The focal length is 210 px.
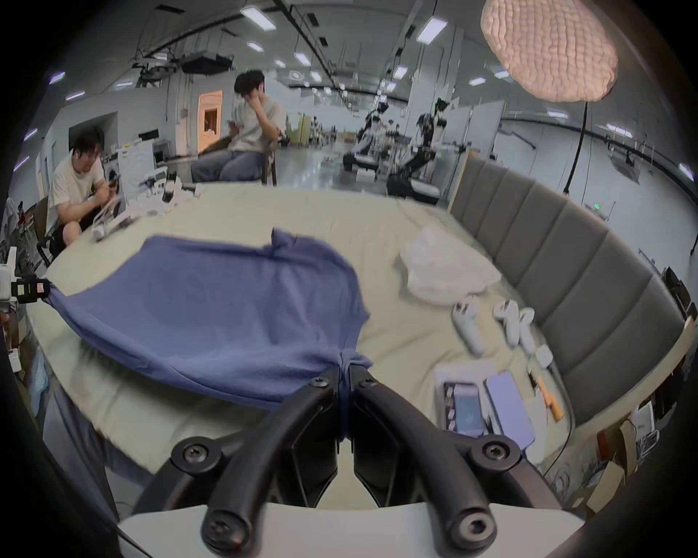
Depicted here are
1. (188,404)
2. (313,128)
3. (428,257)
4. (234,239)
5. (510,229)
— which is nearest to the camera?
(188,404)

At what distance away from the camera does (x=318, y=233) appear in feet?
1.977

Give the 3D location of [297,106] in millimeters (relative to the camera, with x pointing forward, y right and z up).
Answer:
(4898, -1643, 5473)

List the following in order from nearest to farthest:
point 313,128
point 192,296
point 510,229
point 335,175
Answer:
point 192,296 → point 510,229 → point 335,175 → point 313,128

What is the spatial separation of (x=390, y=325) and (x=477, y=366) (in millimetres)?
193

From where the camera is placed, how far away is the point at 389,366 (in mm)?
309

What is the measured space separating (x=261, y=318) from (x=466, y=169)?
109.2 cm

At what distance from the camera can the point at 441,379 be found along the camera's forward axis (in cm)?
29.8

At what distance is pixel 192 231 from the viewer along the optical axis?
521mm

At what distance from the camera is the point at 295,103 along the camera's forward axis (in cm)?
480.8

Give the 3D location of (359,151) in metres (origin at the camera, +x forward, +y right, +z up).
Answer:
(3.606, 0.202, 2.555)

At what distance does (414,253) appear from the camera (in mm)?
497

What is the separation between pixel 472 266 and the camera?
48.1 cm

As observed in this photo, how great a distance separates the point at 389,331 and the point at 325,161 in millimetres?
4901

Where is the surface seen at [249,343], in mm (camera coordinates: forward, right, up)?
(298, -160, -102)

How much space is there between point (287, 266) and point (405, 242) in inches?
14.96

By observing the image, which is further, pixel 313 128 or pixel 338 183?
pixel 313 128

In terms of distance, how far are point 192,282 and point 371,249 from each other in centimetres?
46.5

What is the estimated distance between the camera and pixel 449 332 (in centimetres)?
38.3

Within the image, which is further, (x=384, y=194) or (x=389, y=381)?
(x=384, y=194)

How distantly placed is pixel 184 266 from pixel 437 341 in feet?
1.934

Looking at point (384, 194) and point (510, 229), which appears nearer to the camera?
point (510, 229)

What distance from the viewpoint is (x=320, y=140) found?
18.915ft
